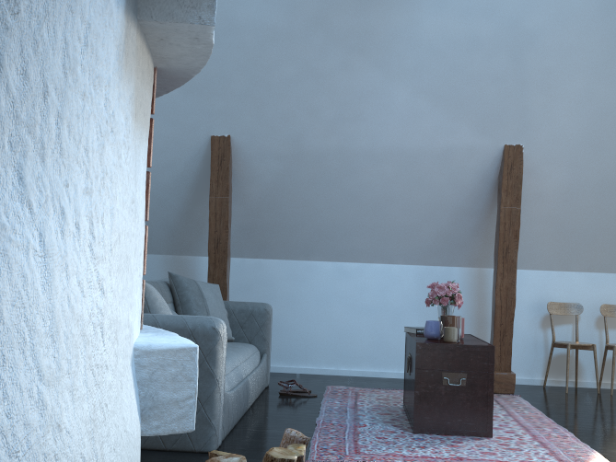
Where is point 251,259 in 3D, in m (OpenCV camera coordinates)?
(-0.48, 0.24, 6.97)

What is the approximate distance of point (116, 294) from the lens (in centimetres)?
160

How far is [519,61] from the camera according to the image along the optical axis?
570 cm

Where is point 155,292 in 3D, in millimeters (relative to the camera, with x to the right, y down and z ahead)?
(-759, 304, 4060)

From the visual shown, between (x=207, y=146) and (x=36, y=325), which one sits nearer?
(x=36, y=325)

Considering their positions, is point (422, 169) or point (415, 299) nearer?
point (422, 169)

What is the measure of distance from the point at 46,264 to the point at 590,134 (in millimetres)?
5405

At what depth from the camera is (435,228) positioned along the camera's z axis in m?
6.64

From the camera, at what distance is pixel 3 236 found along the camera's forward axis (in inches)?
46.6

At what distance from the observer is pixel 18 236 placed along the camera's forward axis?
1226 millimetres

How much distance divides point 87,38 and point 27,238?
43 cm

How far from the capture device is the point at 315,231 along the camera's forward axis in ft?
22.1

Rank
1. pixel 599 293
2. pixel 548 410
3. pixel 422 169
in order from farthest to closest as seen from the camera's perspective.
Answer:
pixel 599 293 > pixel 422 169 > pixel 548 410

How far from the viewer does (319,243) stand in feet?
22.4

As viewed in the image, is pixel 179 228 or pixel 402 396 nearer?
pixel 402 396

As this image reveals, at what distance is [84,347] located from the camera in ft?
4.49

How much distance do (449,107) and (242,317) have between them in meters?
2.15

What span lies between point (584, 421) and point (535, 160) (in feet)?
6.76

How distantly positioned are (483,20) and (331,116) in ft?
4.22

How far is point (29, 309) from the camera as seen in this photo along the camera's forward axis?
1.21 m

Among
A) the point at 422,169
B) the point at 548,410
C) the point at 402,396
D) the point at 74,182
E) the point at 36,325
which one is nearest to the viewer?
the point at 36,325

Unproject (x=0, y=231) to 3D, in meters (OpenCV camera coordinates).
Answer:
(-0.44, 0.00, 1.18)

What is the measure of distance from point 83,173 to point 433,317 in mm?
5646
